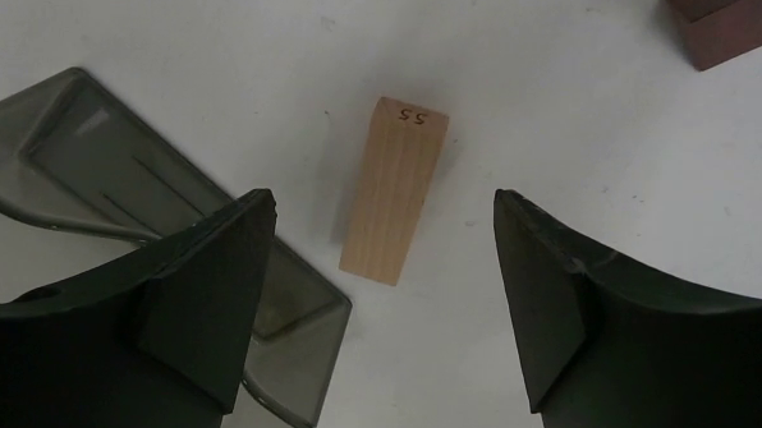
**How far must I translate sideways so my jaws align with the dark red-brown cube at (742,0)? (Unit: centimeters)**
Right by 8 centimeters.

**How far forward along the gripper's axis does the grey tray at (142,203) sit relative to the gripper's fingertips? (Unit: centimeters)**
4 centimeters.

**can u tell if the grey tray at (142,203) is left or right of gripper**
Left.

